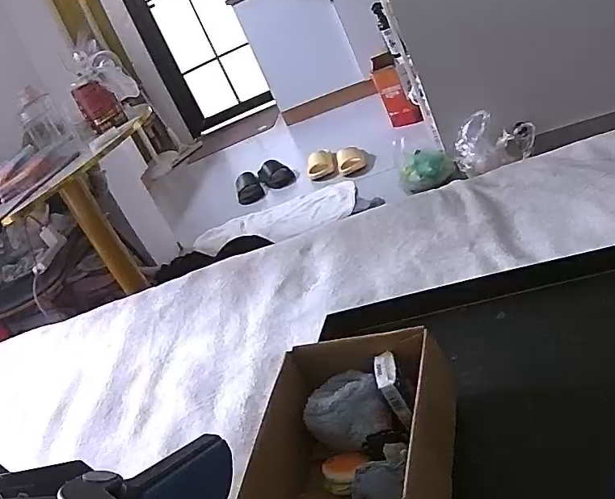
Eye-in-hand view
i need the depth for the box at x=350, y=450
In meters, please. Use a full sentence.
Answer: In this image, the depth of the box at x=350, y=450 is roughly 0.531 meters.
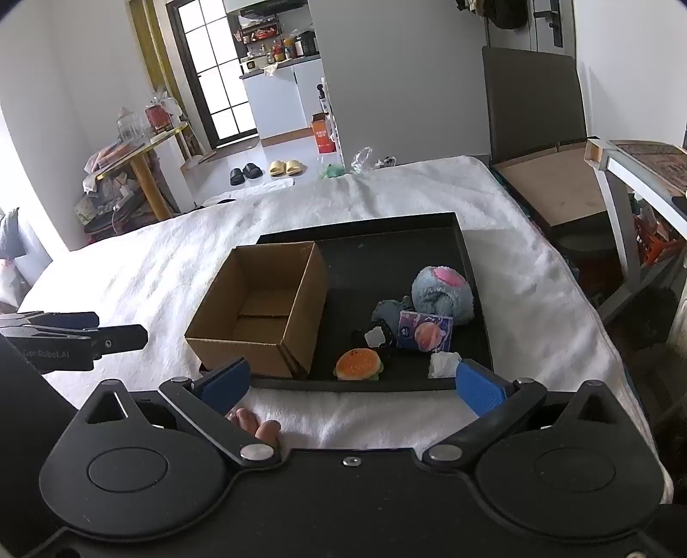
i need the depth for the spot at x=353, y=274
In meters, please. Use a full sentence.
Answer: In this image, the depth of the spot at x=353, y=274 is roughly 0.558 meters.
